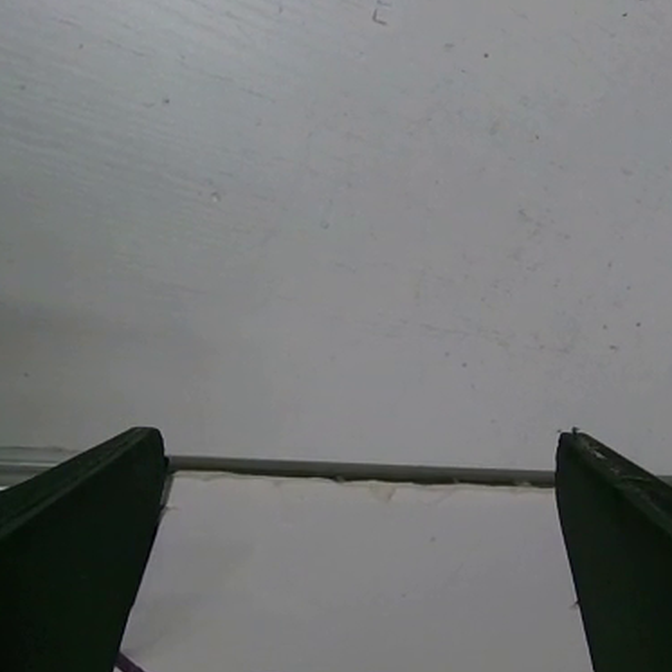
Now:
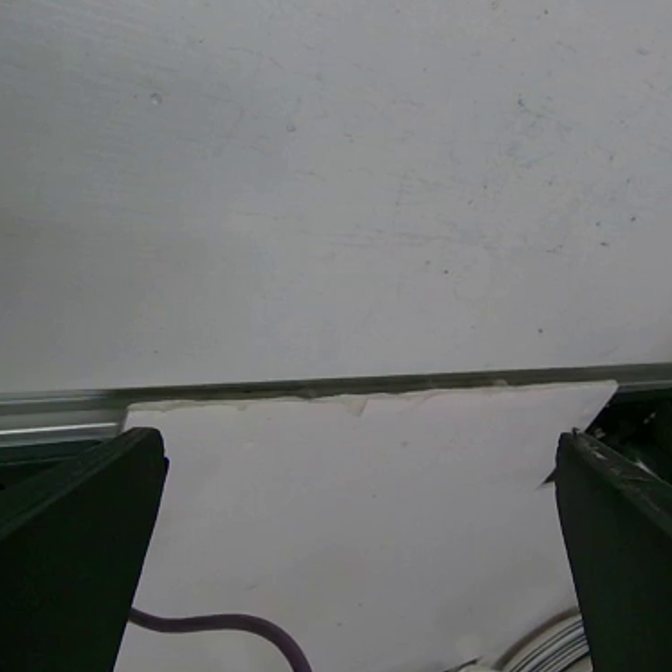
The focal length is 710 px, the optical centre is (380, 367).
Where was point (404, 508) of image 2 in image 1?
[435, 616]
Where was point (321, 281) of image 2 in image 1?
[351, 366]
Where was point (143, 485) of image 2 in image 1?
on the gripper
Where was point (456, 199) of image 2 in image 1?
[470, 295]
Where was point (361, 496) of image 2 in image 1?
[391, 595]
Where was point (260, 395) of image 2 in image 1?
[294, 475]
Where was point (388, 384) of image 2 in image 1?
[414, 475]
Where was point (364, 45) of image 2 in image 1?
[385, 160]
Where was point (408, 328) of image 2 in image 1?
[431, 418]
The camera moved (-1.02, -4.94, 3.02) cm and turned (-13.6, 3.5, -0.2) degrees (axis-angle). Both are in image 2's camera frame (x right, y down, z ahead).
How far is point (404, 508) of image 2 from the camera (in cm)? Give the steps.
In image 1: (435, 616)
Lens distortion: small
Without the rotation = (435, 616) rotated by (13.6, -3.5, 0.2) degrees = (389, 438)
Disparity in y = 438 - 508 = -70 px
Pixels from centre = 438 - 367 = 71 px
Depth = (focal length * move down - pixels from centre * move ahead) / disparity = (710 * (-4.94) - 71 * 3.02) / (-70) = (-3507.4 - 214.42) / (-70) = -3721.82 / (-70) = 53.2 cm
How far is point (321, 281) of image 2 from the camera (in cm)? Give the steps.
In image 1: (351, 366)
Lens distortion: small
Without the rotation = (351, 366) rotated by (13.6, -3.5, 0.2) degrees = (306, 194)
Disparity in y = 194 - 281 = -87 px
Pixels from centre = 194 - 367 = -173 px
Depth = (focal length * move down - pixels from centre * move ahead) / disparity = (710 * (-4.94) - (-173) * 3.02) / (-87) = (-3507.4 - (-522.46)) / (-87) = -2984.94 / (-87) = 34.3 cm
